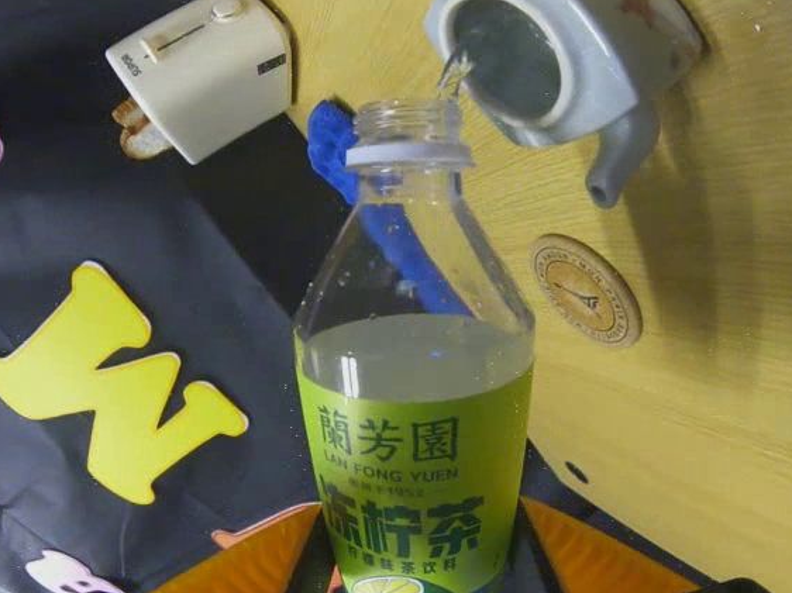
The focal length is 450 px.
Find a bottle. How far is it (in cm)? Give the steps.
Position in the image: (410, 319)
Edge pixels: (300, 385), (531, 368)
Apparent size = sqrt((531 - 300)^2 + (385 - 368)^2) = 232 px
Real size ≈ 5.2 cm
Depth = focal length * real size / apparent size = 450 * 5.2 / 232 = 10.1 cm
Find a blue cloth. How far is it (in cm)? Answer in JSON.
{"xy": [330, 121], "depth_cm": 38.6}
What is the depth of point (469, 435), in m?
0.095
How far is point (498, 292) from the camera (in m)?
0.099
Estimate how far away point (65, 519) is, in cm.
53.6
